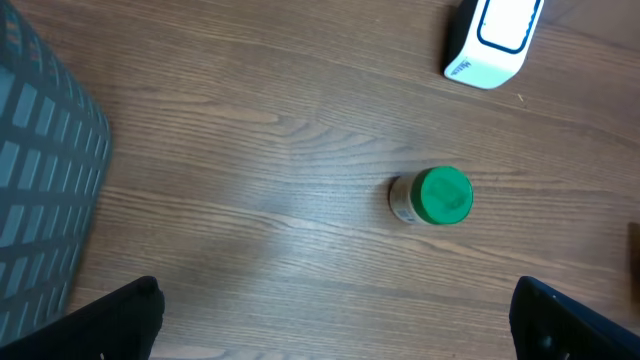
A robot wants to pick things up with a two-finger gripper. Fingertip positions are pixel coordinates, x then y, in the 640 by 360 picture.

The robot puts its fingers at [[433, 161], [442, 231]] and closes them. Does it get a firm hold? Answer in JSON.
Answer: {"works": true}

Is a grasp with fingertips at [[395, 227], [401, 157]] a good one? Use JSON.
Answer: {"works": false, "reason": "slips"}

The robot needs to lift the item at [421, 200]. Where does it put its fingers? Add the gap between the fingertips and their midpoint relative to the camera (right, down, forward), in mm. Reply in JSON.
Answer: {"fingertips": [[427, 161], [436, 233]], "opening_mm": 86, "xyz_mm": [129, 19, 384]}

